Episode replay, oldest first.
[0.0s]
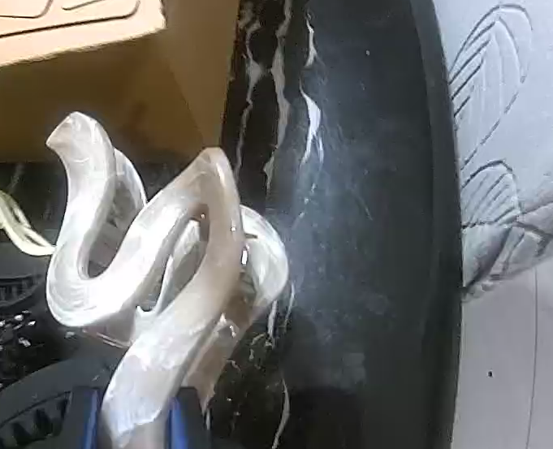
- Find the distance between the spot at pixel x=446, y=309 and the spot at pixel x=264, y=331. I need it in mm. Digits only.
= 78
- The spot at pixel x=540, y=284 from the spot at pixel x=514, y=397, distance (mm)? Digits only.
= 233
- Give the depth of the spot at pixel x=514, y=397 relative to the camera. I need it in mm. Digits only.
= 868
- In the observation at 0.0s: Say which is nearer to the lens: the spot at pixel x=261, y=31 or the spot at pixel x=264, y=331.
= spot at pixel x=264, y=331
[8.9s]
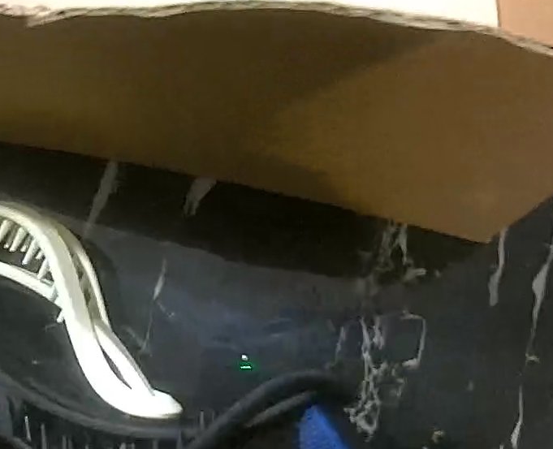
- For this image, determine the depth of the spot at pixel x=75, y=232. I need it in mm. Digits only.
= 141
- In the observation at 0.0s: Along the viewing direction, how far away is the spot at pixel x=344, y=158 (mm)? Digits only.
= 229
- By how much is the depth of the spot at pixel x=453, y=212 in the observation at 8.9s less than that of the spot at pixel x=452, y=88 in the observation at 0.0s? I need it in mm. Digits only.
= 161
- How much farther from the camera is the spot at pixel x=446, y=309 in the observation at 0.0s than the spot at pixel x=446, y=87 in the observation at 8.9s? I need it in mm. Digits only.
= 137
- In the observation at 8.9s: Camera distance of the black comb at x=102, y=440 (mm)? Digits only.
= 110
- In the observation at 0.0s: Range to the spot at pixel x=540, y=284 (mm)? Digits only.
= 941
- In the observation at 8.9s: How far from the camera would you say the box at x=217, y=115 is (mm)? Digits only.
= 92
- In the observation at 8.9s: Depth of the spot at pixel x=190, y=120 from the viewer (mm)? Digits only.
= 98
